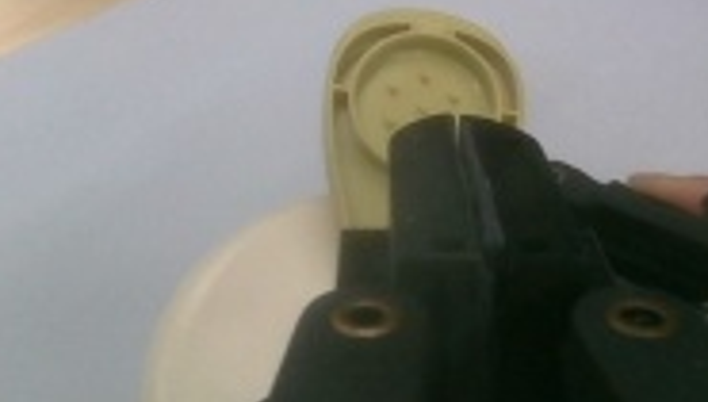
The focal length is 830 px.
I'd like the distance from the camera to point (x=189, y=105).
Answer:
roughly 31.6 cm
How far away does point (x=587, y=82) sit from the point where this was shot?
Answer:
roughly 35.4 cm
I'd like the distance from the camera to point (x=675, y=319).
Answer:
roughly 7.3 cm
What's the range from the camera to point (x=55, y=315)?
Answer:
roughly 25.6 cm
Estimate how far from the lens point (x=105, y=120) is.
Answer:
roughly 30.5 cm
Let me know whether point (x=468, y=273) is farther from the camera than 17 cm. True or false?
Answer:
false
